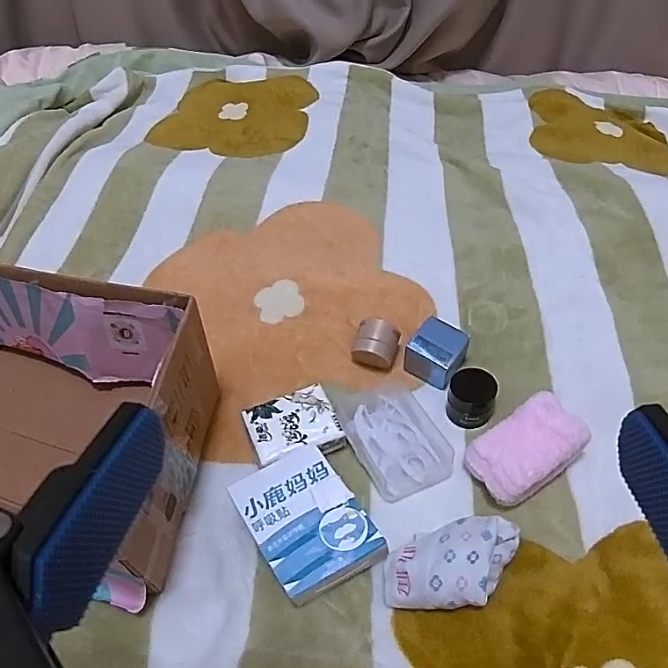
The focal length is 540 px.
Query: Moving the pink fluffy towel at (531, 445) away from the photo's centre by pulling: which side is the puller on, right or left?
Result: Right
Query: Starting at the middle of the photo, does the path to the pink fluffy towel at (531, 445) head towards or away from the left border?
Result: Away from
